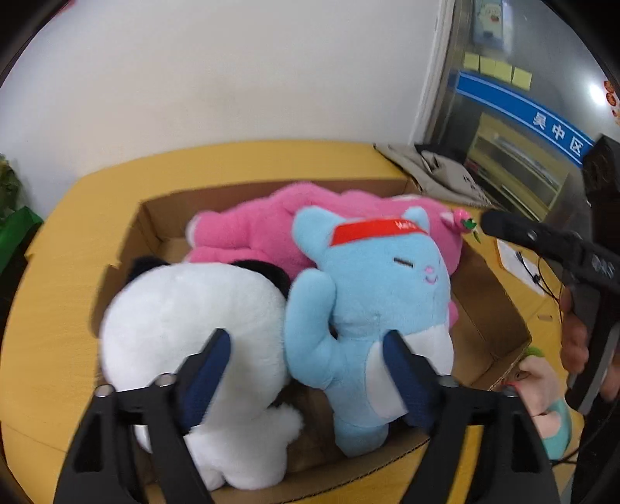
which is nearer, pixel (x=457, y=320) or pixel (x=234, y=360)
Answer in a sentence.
That's pixel (x=234, y=360).
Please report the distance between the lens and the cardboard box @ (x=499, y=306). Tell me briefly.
Depth: 24.0 cm.
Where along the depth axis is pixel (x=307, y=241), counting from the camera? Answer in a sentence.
Its depth is about 18.5 cm.
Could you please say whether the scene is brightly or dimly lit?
The scene is brightly lit.
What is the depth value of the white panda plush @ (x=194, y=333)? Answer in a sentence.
It's 11.3 cm away.
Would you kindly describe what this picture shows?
A gripper is held over a container of plush toys, including a blue one with a red headband, a pink one and a white one with black ears, on a yellowish wooden table.
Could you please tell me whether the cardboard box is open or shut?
The cardboard box is open.
